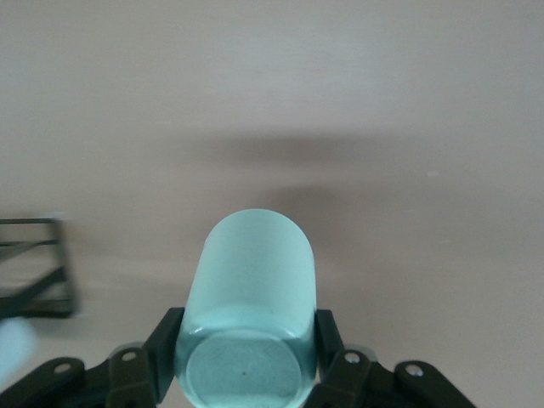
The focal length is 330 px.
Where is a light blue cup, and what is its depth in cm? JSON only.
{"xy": [246, 352], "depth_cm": 11.9}
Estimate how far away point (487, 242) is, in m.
0.358
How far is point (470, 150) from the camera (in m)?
0.330
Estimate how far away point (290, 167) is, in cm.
34.6
